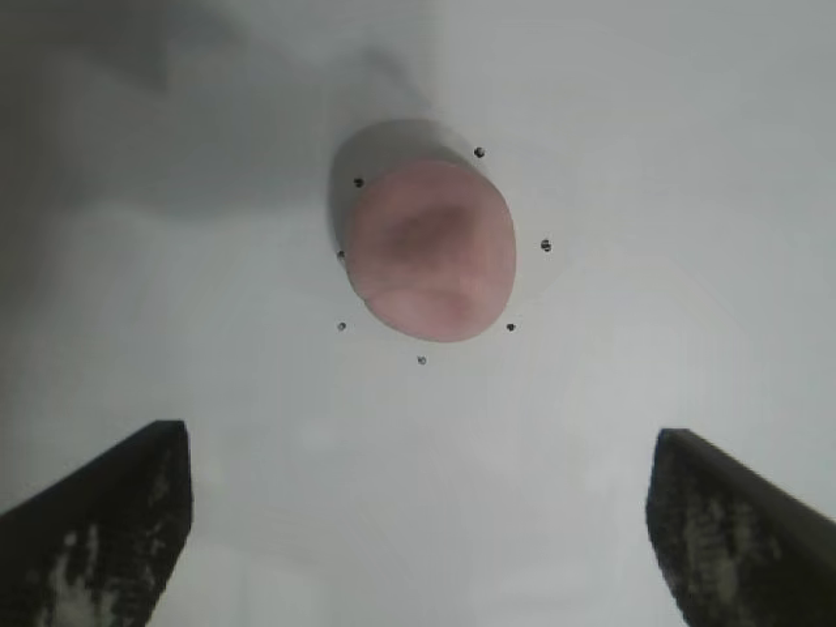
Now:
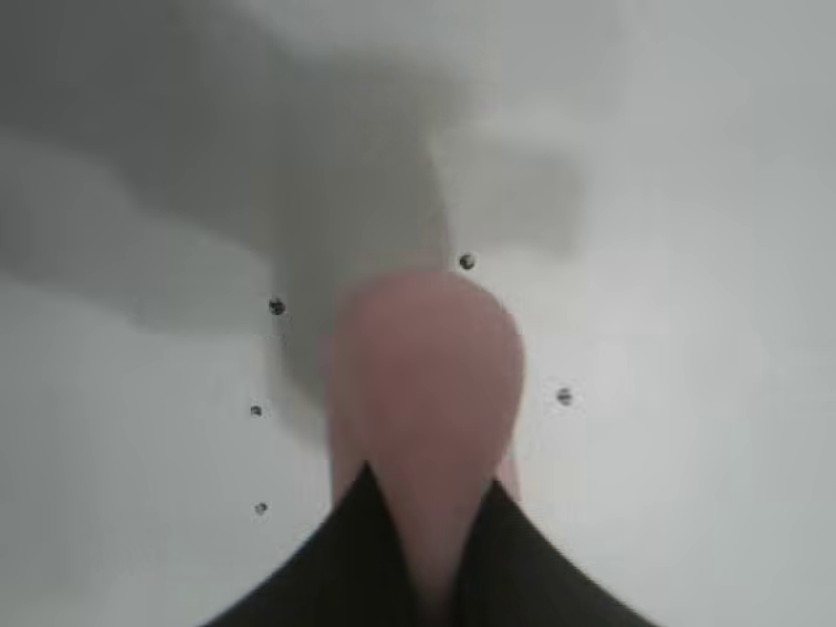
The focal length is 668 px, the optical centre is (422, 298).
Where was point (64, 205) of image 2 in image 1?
[224, 110]
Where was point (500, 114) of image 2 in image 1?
[490, 51]
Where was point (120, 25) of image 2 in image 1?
[265, 0]
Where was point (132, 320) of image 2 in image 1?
[260, 186]
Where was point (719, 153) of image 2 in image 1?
[626, 75]
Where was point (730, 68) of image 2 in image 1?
[630, 22]
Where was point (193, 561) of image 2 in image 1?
[289, 359]
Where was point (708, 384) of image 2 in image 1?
[631, 233]
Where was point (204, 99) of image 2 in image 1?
[311, 44]
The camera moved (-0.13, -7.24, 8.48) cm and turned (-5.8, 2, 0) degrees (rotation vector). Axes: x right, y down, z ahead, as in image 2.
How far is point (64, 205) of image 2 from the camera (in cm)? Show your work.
Match in image 1: (224, 110)
Lens distortion: small
Corrected for the turn = (224, 110) rotated by (5.8, -2, 0) degrees = (191, 32)
Disparity in y = 32 - 205 = -173 px
Pixels from centre = 32 - 298 = -266 px
Depth = (focal length * move down - pixels from centre * move ahead) / disparity = (668 * (-7.24) - (-266) * 8.48) / (-173) = (-4836.32 - (-2255.68)) / (-173) = -2580.64 / (-173) = 14.9 cm
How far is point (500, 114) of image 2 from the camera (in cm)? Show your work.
Match in image 1: (490, 51)
Lens distortion: small
Corrected for the turn = (490, 51) rotated by (5.8, -2, 0) degrees = (469, -28)
Disparity in y = -28 - 114 = -142 px
Pixels from centre = -28 - 298 = -326 px
Depth = (focal length * move down - pixels from centre * move ahead) / disparity = (668 * (-7.24) - (-326) * 8.48) / (-142) = (-4836.32 - (-2764.48)) / (-142) = -2071.84 / (-142) = 14.6 cm
